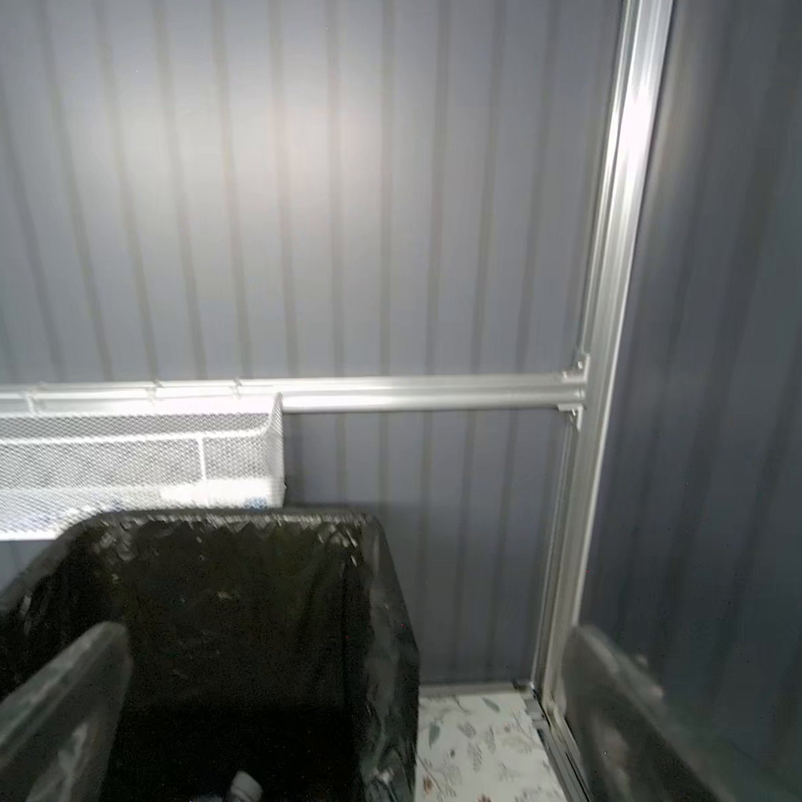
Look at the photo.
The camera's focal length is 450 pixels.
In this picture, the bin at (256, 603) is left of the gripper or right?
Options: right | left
left
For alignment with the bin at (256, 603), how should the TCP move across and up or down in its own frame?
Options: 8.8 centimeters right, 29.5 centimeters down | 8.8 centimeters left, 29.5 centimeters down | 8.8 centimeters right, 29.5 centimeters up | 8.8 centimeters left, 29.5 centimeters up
8.8 centimeters left, 29.5 centimeters down
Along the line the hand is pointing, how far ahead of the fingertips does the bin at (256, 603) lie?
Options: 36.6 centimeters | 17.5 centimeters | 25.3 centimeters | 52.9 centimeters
25.3 centimeters
